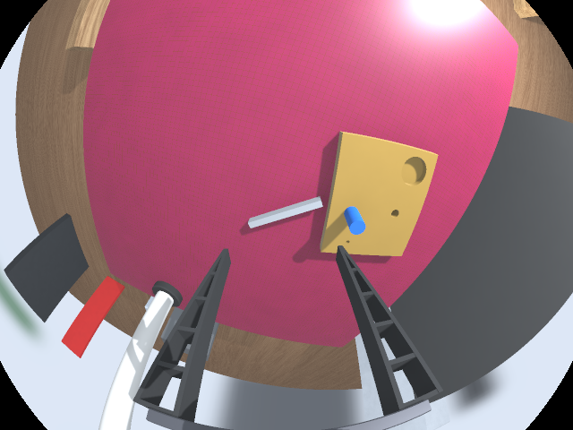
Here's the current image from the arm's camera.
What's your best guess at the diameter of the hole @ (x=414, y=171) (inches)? 1.8
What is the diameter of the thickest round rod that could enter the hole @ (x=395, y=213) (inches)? 0.6
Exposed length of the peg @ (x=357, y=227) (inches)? 1.6
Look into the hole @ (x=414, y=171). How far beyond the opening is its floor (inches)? 0.4
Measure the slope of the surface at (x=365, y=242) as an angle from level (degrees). 0
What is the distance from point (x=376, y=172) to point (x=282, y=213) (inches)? 5.9
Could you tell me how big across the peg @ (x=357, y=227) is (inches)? 0.9
